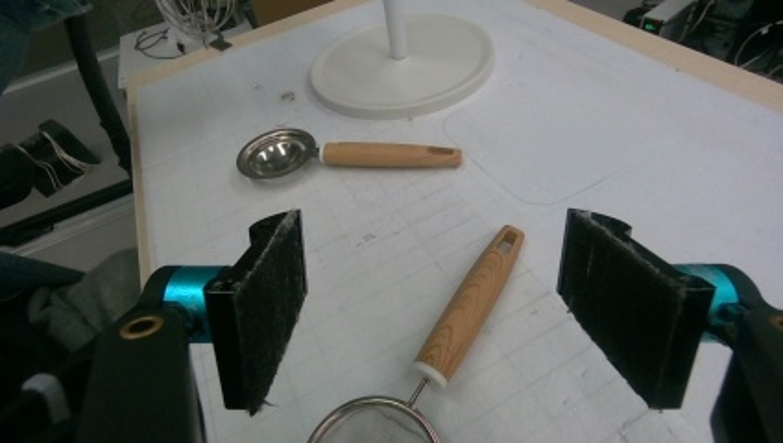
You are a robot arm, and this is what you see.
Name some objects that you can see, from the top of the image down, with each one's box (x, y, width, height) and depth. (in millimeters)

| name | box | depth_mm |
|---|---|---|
| white round stand | [310, 15, 183, 105] | 434 |
| wooden handled ladle | [236, 129, 226, 50] | 377 |
| wooden handled strainer | [308, 225, 216, 218] | 219 |

